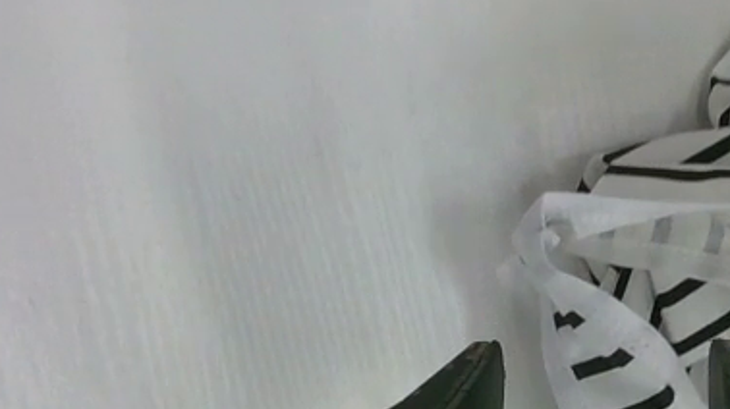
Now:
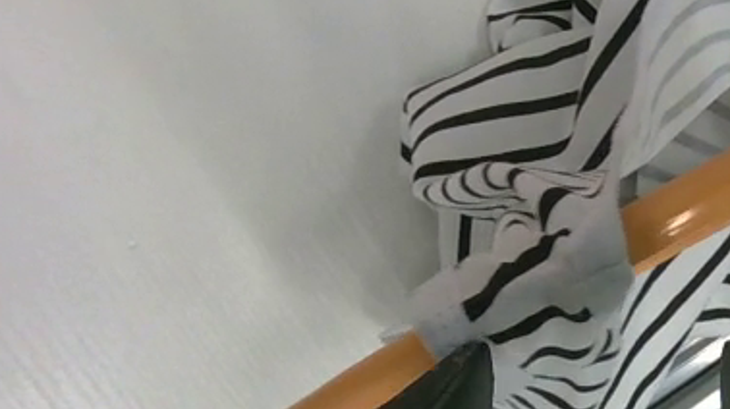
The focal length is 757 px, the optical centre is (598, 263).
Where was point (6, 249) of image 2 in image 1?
[86, 148]
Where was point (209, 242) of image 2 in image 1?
[327, 220]
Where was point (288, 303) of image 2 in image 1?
[388, 322]
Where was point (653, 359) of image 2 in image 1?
out of view
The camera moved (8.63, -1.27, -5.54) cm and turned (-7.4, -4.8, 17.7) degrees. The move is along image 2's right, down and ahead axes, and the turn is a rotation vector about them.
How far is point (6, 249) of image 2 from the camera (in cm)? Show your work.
Match in image 1: (86, 148)
Lens distortion: too large to triangulate
Depth by eye ≈ 28.5 cm
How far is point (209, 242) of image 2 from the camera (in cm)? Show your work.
Match in image 1: (327, 220)
Lens distortion: small
With the camera's turn undone = (327, 220) rotated by (7.4, 4.8, -17.7) degrees = (379, 199)
Parallax in x = 379 - 209 = 170 px
Pixels from centre = 379 - 598 = -219 px
Depth = (focal length × move right - pixels from centre × move ahead) / parallax = (757 × 8.63 - (-219) × (-5.54)) / 170 = (6532.91 - 1213.26) / 170 = 5319.65 / 170 = 31.3 cm
